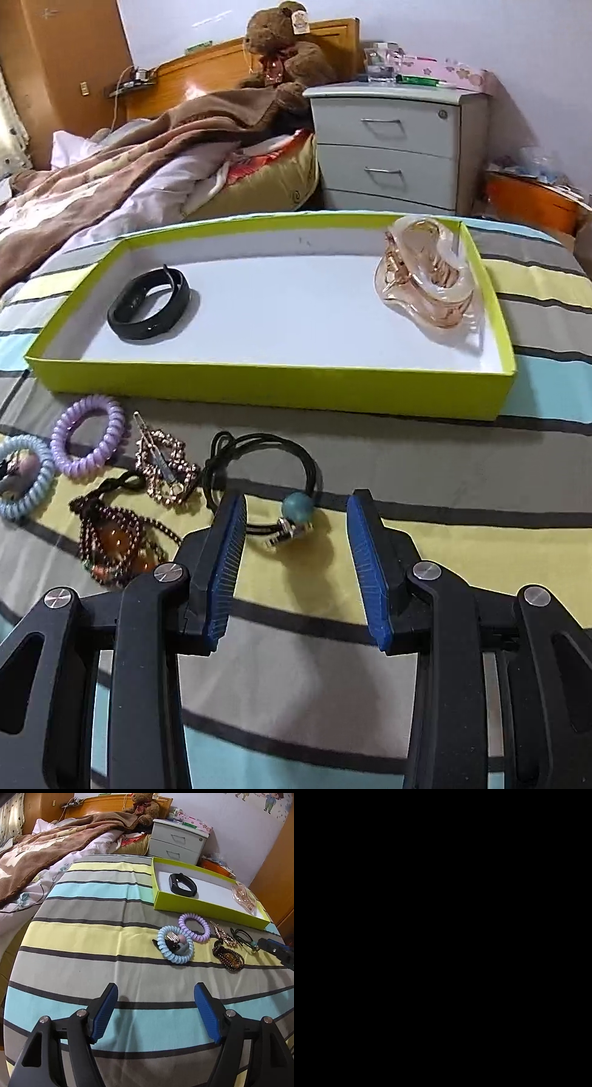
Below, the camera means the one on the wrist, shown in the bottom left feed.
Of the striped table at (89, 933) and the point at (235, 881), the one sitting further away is the point at (235, 881).
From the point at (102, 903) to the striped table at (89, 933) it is 0.060 m.
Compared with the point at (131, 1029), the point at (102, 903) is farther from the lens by 0.091 m.
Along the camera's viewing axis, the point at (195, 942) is 0.189 m out.
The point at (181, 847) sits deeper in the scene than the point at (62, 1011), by 0.715 m.
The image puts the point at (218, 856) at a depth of 1.029 m.
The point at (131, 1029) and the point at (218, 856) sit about 1.454 m from each other.
